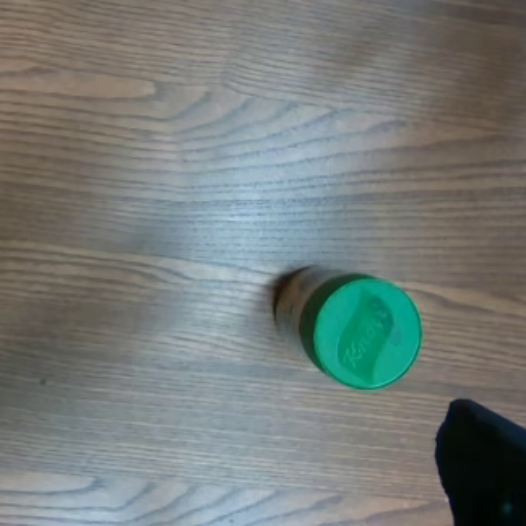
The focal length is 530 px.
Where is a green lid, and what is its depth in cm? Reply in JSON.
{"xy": [369, 323], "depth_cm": 30.2}
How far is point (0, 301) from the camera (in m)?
0.365
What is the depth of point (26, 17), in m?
0.362
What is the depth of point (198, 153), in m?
0.375
